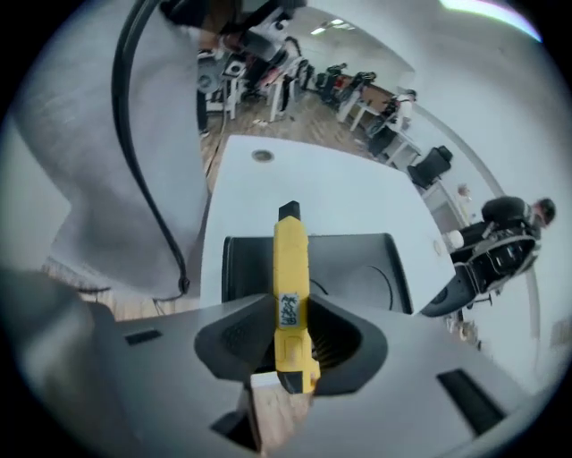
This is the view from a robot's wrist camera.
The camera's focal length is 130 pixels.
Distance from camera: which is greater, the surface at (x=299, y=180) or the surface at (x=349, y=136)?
surface at (x=349, y=136)

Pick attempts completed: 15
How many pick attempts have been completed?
15 pick attempts have been completed.

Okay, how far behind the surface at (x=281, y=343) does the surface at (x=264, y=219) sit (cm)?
17.4

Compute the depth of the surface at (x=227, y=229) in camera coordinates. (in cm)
24.1

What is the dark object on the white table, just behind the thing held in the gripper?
a black tray

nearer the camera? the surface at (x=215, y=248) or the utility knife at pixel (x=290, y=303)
utility knife at pixel (x=290, y=303)

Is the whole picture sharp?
No, it looks soft, and the lower left corner is especially blurry.

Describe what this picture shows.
A fisheye view from a gripper holding a yellow and black tool above a white table with a black tray on it, with desks, chairs and people in the room behind.

